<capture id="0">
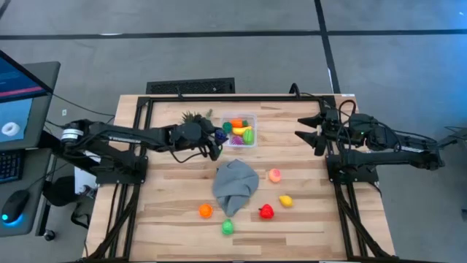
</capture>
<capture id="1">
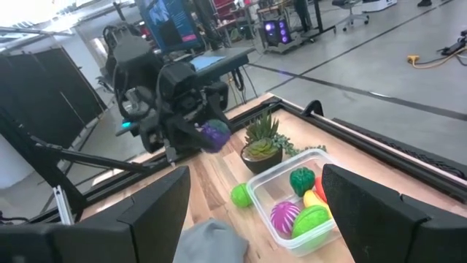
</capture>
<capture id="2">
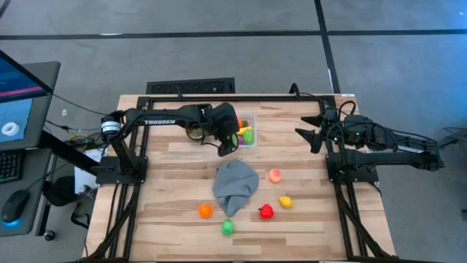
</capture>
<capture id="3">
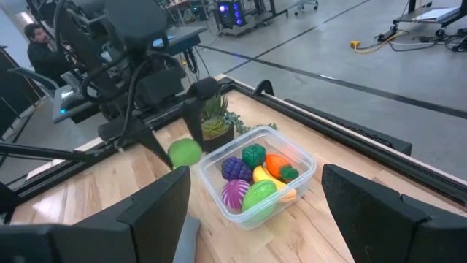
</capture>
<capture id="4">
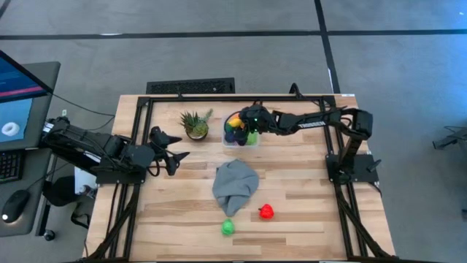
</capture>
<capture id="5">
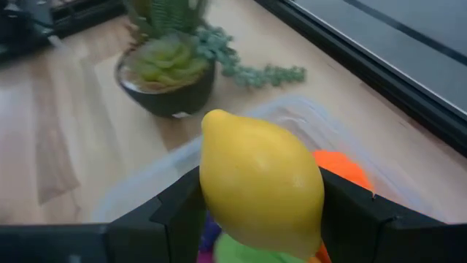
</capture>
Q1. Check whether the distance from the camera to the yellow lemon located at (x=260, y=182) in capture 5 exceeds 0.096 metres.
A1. No

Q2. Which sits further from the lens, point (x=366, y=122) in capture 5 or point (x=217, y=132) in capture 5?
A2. point (x=366, y=122) in capture 5

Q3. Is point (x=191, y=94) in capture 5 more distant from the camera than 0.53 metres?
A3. No

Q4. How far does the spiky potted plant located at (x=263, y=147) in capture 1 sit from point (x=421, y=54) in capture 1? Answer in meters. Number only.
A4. 3.07

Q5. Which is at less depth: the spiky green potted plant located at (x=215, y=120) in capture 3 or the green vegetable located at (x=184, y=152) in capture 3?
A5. green vegetable

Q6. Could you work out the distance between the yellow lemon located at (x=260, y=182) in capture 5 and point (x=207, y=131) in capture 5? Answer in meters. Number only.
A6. 0.03

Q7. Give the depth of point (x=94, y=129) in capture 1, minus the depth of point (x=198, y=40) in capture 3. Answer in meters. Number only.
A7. 3.44

